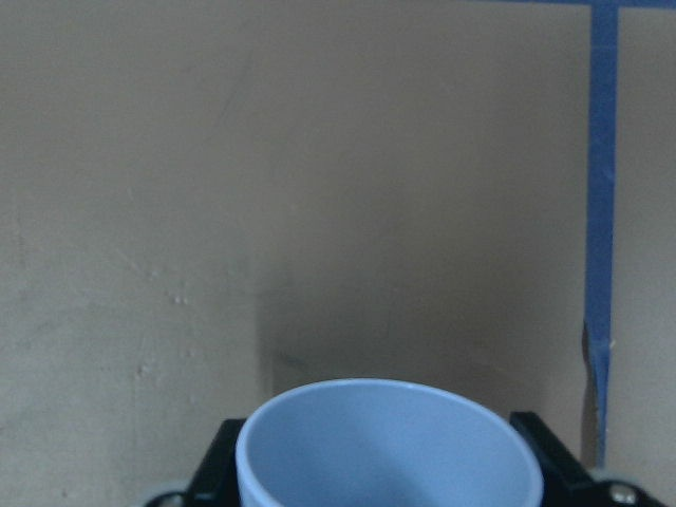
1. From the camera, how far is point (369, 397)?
16.2 centimeters
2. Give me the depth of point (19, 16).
14.8 centimeters
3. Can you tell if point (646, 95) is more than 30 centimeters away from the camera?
no
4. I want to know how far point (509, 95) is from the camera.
16.5 centimeters
